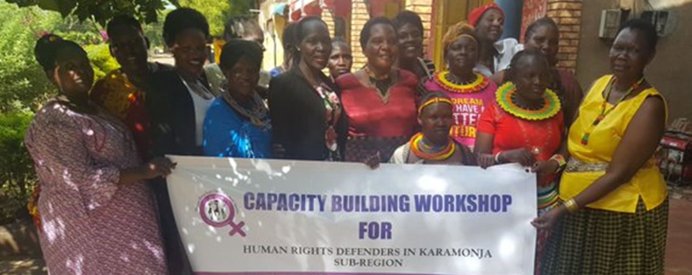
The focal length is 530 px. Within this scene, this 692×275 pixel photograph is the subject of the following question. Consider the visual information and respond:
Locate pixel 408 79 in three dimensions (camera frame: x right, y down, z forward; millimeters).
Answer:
(370, -344, 3141)

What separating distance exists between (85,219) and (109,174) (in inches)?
10.6

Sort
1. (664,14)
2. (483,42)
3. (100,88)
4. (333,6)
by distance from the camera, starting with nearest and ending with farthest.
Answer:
(100,88)
(483,42)
(664,14)
(333,6)

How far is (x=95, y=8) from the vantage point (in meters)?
2.68

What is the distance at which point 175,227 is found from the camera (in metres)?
2.84

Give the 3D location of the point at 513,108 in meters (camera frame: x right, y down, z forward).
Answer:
(0.86, -0.15, 2.73)

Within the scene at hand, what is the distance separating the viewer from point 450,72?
128 inches

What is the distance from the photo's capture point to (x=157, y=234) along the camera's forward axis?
8.84 ft

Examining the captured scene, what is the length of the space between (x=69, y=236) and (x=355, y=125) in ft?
5.05

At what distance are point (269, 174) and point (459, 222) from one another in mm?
1040

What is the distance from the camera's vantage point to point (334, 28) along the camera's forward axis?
35.8 feet

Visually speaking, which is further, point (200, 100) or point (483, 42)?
point (483, 42)

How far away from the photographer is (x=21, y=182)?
4.62m

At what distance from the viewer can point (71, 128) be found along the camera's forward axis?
7.67 feet

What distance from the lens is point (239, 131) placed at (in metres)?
2.63

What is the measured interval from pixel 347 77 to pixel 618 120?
1.43 metres

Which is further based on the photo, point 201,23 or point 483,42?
point 483,42

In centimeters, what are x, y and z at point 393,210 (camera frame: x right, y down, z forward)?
(26, 39, 283)

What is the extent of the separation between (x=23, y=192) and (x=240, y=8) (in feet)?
67.4

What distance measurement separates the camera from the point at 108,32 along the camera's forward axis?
2.80 m

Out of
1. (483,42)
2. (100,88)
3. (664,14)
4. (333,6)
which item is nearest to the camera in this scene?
(100,88)

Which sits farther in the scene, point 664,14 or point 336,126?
point 664,14

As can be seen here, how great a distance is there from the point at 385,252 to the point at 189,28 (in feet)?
5.23
